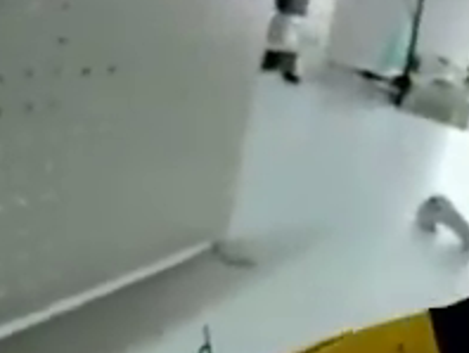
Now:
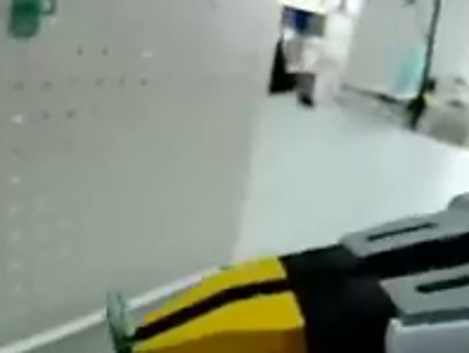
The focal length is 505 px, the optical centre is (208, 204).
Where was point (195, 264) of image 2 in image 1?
[187, 238]
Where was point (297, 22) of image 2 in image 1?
[279, 0]
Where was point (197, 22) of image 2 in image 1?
out of view
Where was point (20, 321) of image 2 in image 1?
[2, 301]
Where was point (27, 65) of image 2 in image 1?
[11, 21]
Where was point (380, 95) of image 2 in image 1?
[364, 72]
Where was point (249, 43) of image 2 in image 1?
[243, 4]
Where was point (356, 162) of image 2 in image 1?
[344, 138]
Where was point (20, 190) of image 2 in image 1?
[1, 158]
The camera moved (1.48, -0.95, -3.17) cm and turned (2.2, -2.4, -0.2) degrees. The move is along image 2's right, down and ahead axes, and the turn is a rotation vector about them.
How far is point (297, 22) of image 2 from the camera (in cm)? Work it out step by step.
Match in image 1: (279, 0)
Lens distortion: too large to triangulate
Depth by eye ≈ 408.4 cm
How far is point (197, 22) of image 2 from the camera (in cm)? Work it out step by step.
Match in image 1: out of view, so can't triangulate
Depth by eye ≈ 47.4 cm
